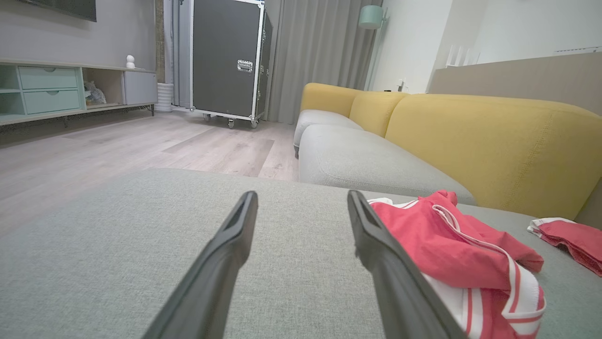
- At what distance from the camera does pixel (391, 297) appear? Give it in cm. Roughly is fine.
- 6 cm
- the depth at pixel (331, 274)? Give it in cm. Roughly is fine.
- 26 cm
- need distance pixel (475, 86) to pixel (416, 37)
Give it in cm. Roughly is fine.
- 111 cm
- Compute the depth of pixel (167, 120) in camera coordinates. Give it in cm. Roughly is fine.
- 254 cm
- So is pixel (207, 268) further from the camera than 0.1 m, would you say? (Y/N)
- N
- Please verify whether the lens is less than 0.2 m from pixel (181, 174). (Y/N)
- N
